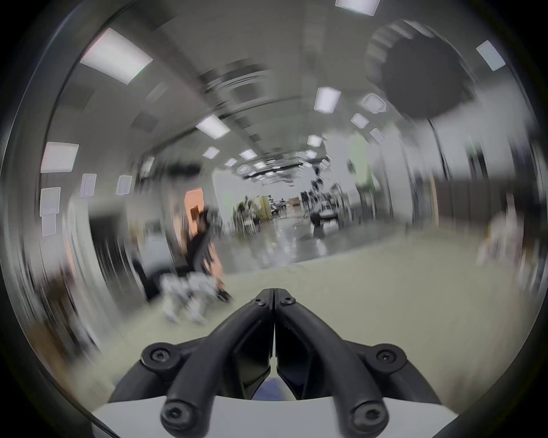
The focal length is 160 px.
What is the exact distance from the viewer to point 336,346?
50 mm

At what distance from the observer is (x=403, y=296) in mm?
340

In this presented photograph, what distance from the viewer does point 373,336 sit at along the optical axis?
284mm

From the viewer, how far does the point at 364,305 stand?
406 mm

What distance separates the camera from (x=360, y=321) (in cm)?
35.4

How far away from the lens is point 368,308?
1.273ft

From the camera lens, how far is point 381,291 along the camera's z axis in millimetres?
421

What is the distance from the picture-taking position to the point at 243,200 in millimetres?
4325

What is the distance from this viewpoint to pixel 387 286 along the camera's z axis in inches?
16.62
